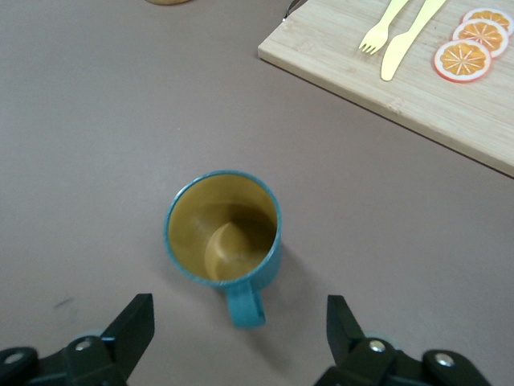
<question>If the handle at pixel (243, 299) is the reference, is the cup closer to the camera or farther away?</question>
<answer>farther</answer>
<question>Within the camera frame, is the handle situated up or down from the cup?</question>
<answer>down</answer>
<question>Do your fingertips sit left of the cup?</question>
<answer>no</answer>
